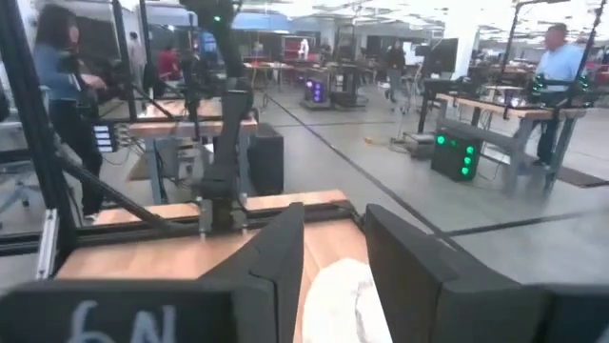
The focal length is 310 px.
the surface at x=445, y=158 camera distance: 3.56 metres
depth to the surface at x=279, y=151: 2.85 metres
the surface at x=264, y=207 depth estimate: 0.96 metres
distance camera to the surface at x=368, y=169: 3.67 metres
